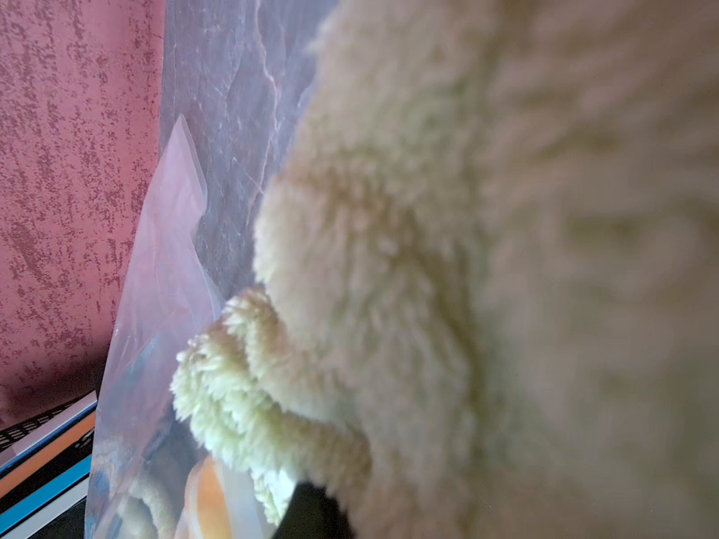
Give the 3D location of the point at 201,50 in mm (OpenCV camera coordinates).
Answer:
(-106, -137, 195)

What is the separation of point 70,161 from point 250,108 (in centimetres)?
27.9

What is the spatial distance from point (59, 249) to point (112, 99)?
8.32 inches

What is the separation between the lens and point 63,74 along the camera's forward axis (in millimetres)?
247

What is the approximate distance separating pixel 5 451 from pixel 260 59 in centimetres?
64.5

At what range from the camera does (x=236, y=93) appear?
0.557ft

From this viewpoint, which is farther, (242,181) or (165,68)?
(165,68)

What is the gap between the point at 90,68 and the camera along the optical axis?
25.4 centimetres

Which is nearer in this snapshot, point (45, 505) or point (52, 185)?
point (52, 185)

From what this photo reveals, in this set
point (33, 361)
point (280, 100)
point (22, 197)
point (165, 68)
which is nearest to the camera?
point (280, 100)

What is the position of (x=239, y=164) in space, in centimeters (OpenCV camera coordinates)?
(-7.4, -6.0, 18.1)

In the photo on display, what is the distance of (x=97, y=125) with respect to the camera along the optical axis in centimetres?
28.9

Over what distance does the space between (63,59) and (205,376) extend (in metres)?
0.32

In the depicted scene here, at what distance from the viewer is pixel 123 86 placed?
27.6 centimetres

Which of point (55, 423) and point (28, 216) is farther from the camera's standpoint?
point (55, 423)

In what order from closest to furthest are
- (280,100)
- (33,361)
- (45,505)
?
(280,100) → (45,505) → (33,361)

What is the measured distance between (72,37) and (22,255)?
0.855 ft

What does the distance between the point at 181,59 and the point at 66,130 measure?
15.8 centimetres

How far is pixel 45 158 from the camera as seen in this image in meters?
0.29

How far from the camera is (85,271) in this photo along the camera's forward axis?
415 millimetres

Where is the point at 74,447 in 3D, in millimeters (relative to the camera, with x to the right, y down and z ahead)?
(-457, 266, 471)

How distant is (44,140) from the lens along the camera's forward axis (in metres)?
0.27

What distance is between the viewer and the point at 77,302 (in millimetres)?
450
